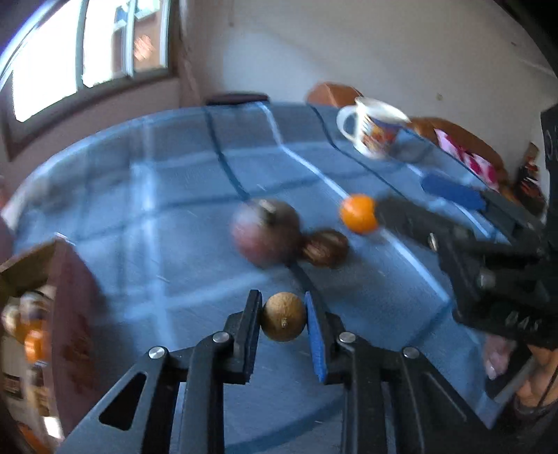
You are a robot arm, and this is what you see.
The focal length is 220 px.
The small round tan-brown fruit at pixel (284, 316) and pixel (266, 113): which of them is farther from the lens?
pixel (266, 113)

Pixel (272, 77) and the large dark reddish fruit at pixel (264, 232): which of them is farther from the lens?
pixel (272, 77)

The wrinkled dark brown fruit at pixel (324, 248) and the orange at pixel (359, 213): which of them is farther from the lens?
orange

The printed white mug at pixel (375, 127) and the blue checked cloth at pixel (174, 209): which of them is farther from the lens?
printed white mug

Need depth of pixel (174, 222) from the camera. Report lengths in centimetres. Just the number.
18.1

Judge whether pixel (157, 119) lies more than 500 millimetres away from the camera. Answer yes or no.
no

